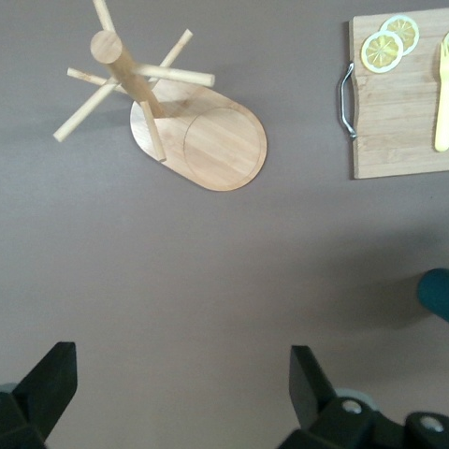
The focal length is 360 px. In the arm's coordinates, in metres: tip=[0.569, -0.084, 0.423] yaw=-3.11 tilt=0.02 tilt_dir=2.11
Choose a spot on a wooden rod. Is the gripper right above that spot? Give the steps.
Wooden rod: at (198, 79)
Spot straight below the gripper: (197, 238)
Offset right in the image ≈ 0.009 m
Offset up in the image ≈ 0.169 m
Image right, in the arm's axes = (cos(yaw), sin(yaw)) = (cos(-3.11), sin(-3.11)) = (-1.000, -0.032)
Image up, in the arm's axes = (-sin(yaw), cos(yaw)) = (0.032, -1.000)
Move = offset right × image right + offset up × image up = 0.009 × (-1.000, -0.032) + 0.169 × (0.032, -1.000) = (-0.004, -0.169) m
New position = tip + move = (0.569, -0.084) + (-0.004, -0.169) = (0.565, -0.253) m
Length of the move = √((-0.004)² + (-0.169)²) = 0.169 m
Lined up (within 0.02 m)? 0.169 ≥ 0.02, so no
